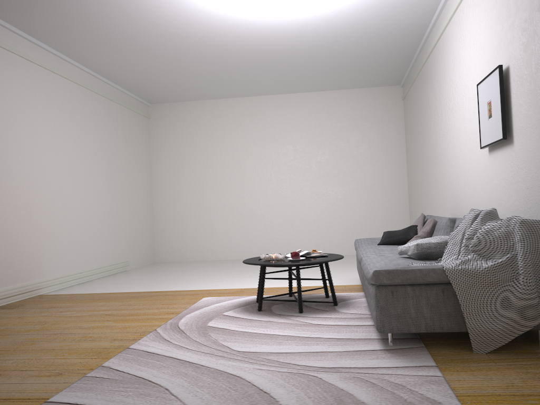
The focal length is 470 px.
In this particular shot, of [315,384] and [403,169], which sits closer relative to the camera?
[315,384]

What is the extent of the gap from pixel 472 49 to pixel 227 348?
138 inches

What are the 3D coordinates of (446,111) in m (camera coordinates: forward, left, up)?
(5.60, -1.89, 1.10)

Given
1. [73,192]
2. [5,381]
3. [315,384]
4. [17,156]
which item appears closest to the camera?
[315,384]

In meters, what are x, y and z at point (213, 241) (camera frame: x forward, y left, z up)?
(9.32, 1.50, -0.77)

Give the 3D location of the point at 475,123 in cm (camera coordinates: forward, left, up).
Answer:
(447, -179, 76)

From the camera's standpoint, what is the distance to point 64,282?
6.27 m

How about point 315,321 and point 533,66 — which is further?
point 315,321

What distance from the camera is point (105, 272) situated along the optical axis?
7393mm

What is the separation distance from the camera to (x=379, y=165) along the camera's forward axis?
29.5 feet

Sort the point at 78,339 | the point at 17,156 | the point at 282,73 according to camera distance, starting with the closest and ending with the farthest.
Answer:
1. the point at 78,339
2. the point at 17,156
3. the point at 282,73

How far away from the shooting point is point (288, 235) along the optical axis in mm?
9165

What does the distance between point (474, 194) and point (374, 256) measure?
1.21 m

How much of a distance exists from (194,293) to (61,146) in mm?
2956

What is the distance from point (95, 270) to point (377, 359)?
5.59 metres

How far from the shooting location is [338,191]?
357 inches

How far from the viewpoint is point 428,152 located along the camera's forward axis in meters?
6.80

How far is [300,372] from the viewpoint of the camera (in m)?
2.51

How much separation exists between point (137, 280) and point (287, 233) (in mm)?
3250

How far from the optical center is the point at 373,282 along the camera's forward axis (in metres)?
2.84

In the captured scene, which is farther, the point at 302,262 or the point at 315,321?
the point at 302,262

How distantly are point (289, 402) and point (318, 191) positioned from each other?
280 inches

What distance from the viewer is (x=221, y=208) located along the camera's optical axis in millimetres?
9318
